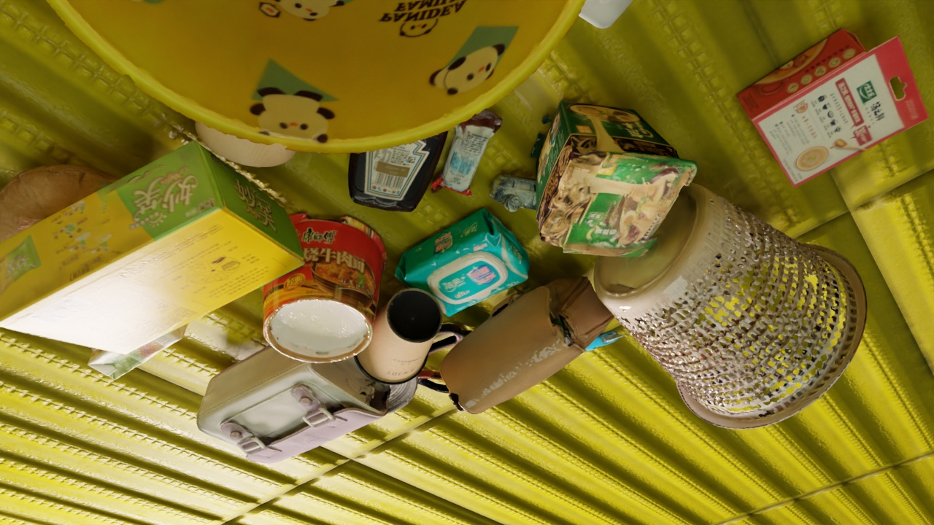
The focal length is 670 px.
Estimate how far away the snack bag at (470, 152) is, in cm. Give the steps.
Edge pixels: (486, 109), (451, 190)
Real size ≈ 8.4 cm
Apparent size = sqrt((486 - 451)^2 + (190 - 109)^2) = 88 px
Distance = focal length * real size / apparent size = 670 * 8.4 / 88 = 64.0 cm
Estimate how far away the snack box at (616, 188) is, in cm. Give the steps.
Edge pixels: (536, 174), (696, 174)
Real size ≈ 14.6 cm
Apparent size = 696 - 536 = 160 px
Distance = focal length * real size / apparent size = 670 * 14.6 / 160 = 61.1 cm
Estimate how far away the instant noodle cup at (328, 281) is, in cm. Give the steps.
Edge pixels: (303, 213), (304, 362)
Real size ≈ 15.7 cm
Apparent size = sqrt((304 - 303)^2 + (362 - 213)^2) = 149 px
Distance = focal length * real size / apparent size = 670 * 15.7 / 149 = 70.6 cm
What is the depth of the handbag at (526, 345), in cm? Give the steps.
Edge pixels: (448, 392), (597, 294)
Real size ≈ 20.6 cm
Apparent size = sqrt((597 - 448)^2 + (392 - 294)^2) = 178 px
Distance = focal length * real size / apparent size = 670 * 20.6 / 178 = 77.5 cm
